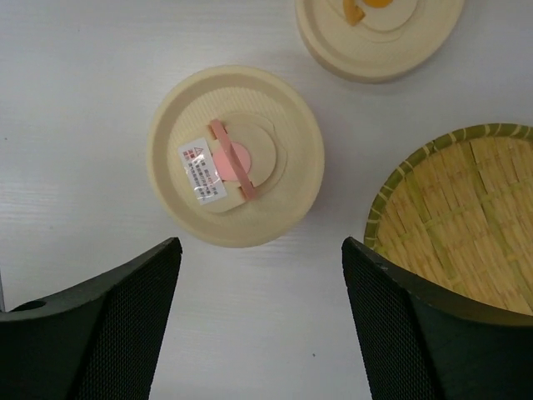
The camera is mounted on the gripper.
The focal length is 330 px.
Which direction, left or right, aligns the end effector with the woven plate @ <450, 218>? right
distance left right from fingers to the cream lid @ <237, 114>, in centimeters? left by 1.4 cm
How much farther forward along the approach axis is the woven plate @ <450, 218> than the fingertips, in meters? around 0.075 m
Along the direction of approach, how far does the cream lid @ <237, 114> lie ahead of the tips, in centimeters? around 9.2 cm
